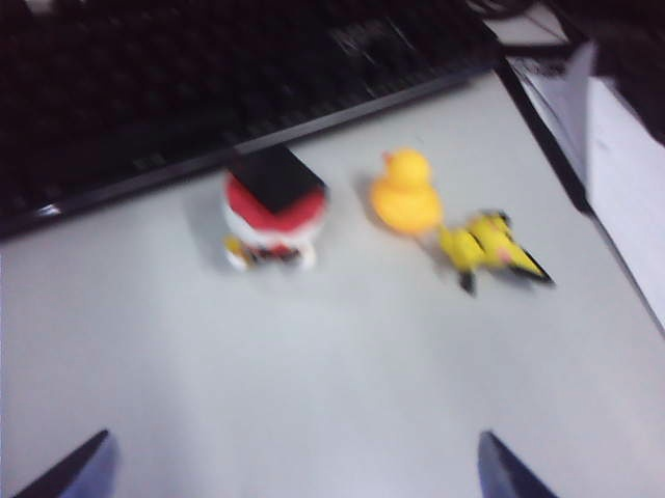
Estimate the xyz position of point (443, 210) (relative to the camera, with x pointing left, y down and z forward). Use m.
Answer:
(-0.070, -0.028, 0.325)

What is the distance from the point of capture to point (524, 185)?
1.185ft

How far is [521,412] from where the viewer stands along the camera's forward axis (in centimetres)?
25.9

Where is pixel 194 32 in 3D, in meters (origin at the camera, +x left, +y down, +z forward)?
(0.091, -0.135, 0.295)

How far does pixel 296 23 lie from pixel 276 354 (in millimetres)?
225

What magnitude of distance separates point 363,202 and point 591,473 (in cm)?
20.0

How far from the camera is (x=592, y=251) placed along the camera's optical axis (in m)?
0.341

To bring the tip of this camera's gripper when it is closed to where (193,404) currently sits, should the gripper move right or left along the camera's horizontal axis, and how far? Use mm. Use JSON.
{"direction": "left", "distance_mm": 59}

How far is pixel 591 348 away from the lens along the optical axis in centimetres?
29.5

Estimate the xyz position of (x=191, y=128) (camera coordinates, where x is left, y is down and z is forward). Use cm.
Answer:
(8.3, -6.8, 26.2)

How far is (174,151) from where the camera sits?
0.261 m

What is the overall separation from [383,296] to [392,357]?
0.037 m

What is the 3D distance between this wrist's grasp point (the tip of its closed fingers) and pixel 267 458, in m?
0.134

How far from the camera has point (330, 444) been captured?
22.4 cm

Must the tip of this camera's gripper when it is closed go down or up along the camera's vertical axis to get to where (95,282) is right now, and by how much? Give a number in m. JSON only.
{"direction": "up", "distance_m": 0.022}

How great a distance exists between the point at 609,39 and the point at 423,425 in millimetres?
462

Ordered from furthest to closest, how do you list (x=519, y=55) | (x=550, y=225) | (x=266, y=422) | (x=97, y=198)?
1. (x=519, y=55)
2. (x=550, y=225)
3. (x=97, y=198)
4. (x=266, y=422)

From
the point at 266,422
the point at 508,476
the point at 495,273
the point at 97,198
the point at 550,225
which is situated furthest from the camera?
the point at 550,225

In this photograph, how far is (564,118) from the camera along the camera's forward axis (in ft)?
1.353

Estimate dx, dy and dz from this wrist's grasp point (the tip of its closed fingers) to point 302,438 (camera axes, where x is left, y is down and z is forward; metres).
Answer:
(0.009, 0.051, 0.128)

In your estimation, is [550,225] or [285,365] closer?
[285,365]

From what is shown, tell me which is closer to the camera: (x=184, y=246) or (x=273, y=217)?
(x=273, y=217)

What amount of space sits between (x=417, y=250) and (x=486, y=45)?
193 mm

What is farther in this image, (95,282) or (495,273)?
(495,273)

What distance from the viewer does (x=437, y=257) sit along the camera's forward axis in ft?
0.988

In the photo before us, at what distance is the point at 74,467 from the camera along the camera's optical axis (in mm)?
84

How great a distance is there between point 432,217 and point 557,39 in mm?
329
